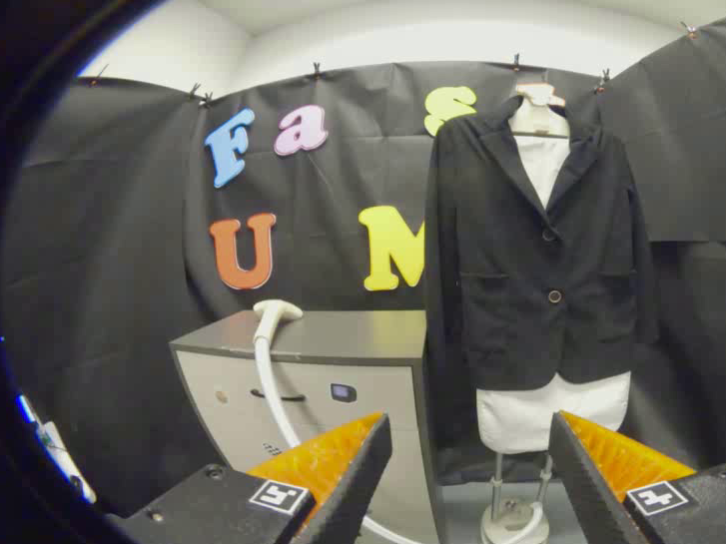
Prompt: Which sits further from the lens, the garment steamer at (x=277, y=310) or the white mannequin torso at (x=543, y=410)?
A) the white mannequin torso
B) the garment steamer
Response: B)

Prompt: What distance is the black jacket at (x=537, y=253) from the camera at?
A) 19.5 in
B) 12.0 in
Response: A)

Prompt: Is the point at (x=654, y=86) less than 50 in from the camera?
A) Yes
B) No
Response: A)

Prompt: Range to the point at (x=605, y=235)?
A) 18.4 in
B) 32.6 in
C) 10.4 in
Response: A)

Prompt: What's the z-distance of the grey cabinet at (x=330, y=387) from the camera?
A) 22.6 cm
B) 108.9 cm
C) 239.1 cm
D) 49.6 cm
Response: D)

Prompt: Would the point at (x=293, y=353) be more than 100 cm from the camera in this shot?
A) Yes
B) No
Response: B)

